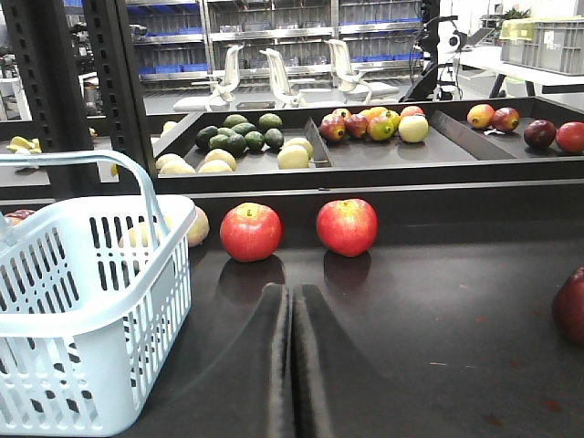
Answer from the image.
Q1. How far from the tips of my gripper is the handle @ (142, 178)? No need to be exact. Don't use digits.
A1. thirty-four centimetres

